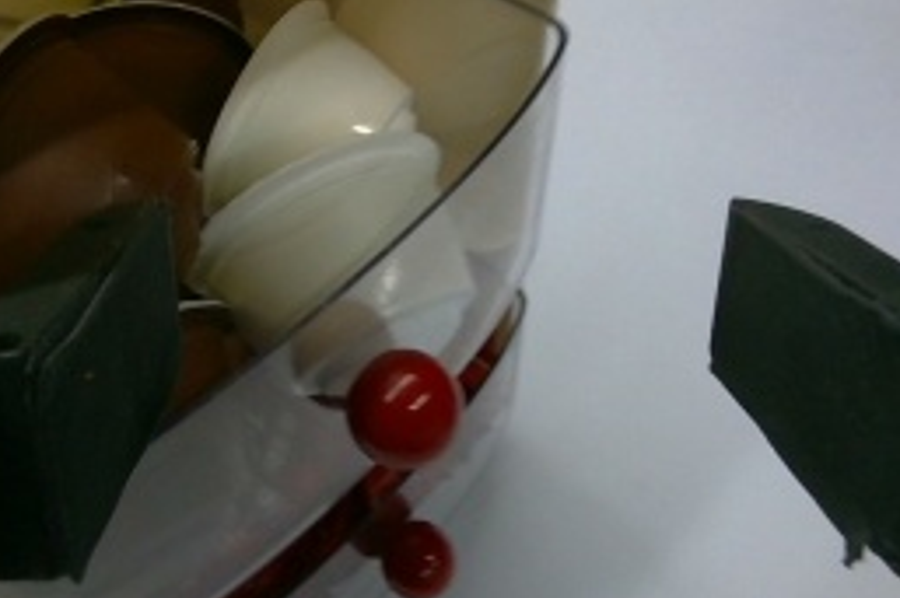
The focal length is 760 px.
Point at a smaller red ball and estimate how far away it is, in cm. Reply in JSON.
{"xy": [418, 561], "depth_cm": 16.9}
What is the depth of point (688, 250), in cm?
29.3
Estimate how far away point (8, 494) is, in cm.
6.4
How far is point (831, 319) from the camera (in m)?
0.077
